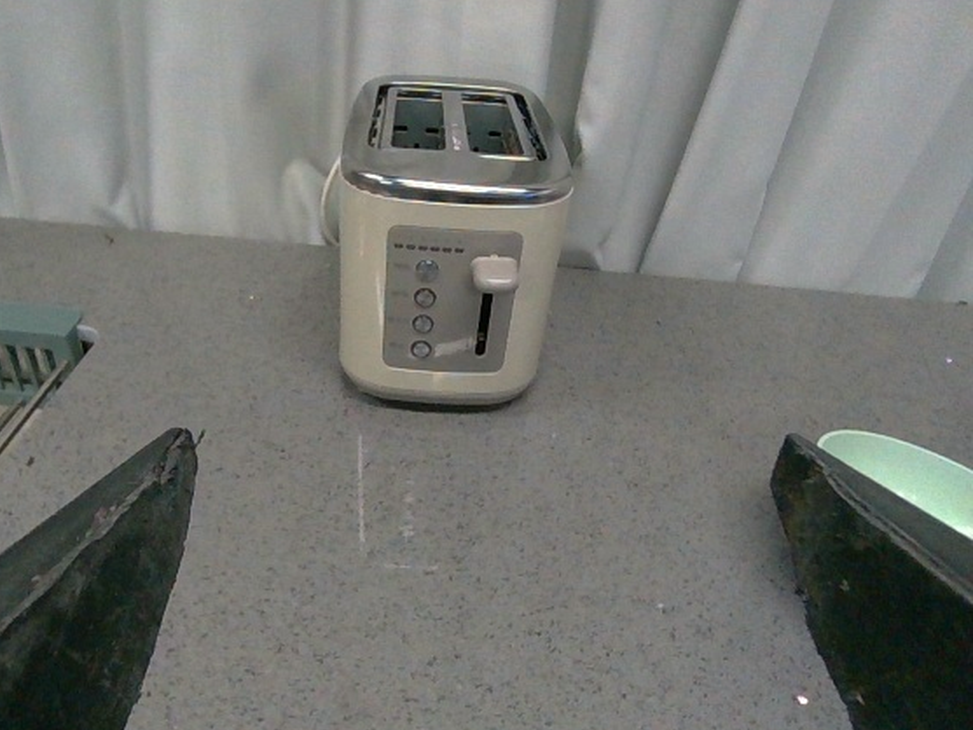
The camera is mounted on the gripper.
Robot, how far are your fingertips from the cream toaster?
33.6 cm
